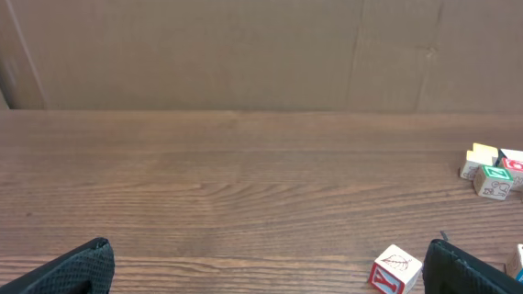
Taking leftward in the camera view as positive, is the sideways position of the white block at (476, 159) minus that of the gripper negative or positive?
negative
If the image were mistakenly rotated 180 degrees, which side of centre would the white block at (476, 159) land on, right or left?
left
